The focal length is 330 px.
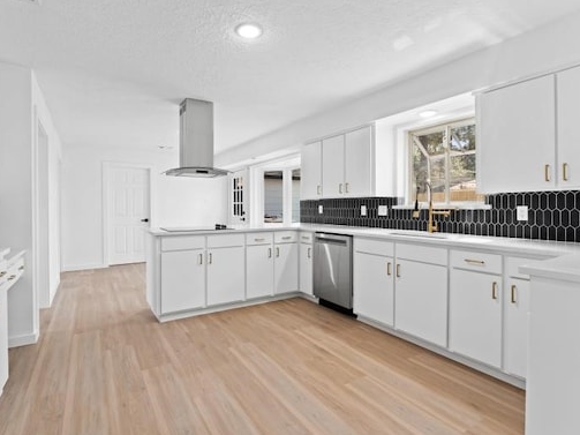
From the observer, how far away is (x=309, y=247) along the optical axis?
4111 millimetres

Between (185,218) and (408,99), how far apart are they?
5.38m

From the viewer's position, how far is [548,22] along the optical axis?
2.27 m

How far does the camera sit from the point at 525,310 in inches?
85.6

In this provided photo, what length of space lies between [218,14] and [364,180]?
7.63ft

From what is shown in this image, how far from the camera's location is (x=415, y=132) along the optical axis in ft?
12.2

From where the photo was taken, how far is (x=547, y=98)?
2.33 metres

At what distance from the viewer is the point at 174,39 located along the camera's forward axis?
234 centimetres

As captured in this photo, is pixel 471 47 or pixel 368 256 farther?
pixel 368 256

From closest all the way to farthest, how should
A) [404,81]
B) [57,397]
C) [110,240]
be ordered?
[57,397]
[404,81]
[110,240]

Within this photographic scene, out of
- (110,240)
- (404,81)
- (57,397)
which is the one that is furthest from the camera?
(110,240)

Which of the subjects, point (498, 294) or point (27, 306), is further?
point (27, 306)

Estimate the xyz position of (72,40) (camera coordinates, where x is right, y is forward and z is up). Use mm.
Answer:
(-1610, 2278, 1301)

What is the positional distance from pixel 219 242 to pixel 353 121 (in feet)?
6.87

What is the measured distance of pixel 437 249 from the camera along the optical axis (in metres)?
2.68

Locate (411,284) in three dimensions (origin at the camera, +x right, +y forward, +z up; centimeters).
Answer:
(102, 290, -56)

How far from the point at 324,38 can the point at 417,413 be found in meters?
2.51

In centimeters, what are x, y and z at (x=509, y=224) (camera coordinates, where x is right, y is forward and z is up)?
(180, 286, -5)

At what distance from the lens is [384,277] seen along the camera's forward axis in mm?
3145

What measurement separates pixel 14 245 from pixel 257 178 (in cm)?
466

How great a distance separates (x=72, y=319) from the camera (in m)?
3.35

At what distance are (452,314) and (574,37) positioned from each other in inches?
79.1

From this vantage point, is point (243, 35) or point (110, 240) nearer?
point (243, 35)
